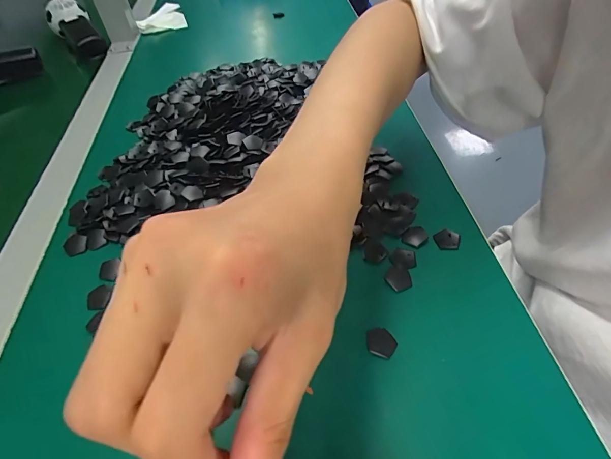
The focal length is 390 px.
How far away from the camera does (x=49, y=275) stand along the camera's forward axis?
312 mm

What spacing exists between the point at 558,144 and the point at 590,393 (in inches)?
6.79

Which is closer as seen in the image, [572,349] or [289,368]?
[289,368]

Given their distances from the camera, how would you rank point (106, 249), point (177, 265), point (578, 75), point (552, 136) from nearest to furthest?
point (177, 265) → point (578, 75) → point (552, 136) → point (106, 249)

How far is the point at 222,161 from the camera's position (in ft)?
1.164

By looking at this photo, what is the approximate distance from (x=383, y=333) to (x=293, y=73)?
0.349 m

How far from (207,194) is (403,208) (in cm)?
16.5

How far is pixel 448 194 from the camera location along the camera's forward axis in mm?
332

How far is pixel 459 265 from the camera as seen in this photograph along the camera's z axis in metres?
0.285

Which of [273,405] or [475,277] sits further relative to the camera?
[475,277]

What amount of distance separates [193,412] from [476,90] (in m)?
0.274

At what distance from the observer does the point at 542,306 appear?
311 millimetres

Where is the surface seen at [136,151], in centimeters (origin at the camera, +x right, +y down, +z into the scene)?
(-17.0, -7.9, 39.7)

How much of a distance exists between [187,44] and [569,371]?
2.311ft

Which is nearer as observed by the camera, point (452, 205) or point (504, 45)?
point (504, 45)

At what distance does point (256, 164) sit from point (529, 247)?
0.862 feet

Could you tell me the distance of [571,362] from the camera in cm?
26.5

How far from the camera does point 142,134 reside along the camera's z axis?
43.1 cm

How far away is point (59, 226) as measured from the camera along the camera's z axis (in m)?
0.347

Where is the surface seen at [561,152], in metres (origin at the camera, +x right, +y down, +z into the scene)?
(0.189, -0.057, 0.292)

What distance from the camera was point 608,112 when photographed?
25.2cm

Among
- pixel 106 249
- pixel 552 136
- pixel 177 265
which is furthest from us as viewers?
pixel 106 249

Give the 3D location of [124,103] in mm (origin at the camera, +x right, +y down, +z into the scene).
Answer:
(-249, -174, 543)
